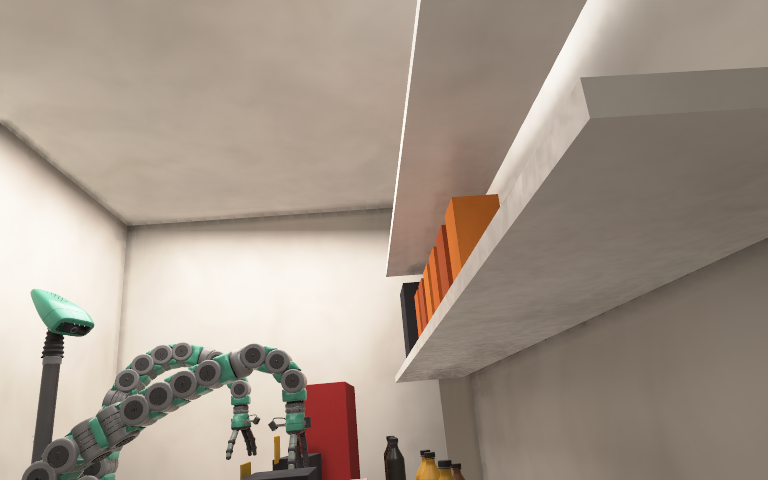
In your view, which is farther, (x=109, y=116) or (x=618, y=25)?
(x=109, y=116)

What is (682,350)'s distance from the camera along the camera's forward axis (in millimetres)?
875

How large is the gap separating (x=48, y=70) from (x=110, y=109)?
0.271 metres

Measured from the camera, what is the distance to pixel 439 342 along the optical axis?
1.287m

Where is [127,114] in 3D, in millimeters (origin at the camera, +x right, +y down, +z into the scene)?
(-1035, -506, 2118)

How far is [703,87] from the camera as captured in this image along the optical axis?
336 millimetres

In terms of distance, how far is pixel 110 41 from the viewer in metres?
1.725

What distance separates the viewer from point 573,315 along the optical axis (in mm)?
1065

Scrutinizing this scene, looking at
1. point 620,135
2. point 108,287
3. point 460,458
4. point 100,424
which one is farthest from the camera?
point 108,287

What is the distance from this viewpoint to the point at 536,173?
0.426 m

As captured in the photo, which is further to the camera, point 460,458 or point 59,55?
point 460,458

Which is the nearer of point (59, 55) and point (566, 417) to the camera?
point (566, 417)

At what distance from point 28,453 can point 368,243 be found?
1.926 m

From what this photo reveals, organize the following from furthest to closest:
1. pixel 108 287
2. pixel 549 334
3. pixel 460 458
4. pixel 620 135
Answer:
pixel 108 287 → pixel 460 458 → pixel 549 334 → pixel 620 135

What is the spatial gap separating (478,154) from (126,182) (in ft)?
6.377

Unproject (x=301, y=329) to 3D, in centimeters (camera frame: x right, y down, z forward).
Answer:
(-47.7, 51.7, 303.4)

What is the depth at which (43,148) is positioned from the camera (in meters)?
2.303

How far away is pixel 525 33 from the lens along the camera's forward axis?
106.8 centimetres

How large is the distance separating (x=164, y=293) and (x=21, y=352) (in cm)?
98.0

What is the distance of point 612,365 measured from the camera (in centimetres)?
112.6

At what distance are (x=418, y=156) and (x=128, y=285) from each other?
229.2cm

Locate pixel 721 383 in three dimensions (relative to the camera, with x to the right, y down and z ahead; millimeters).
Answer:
(505, 215, 785)

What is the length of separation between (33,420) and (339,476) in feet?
4.264
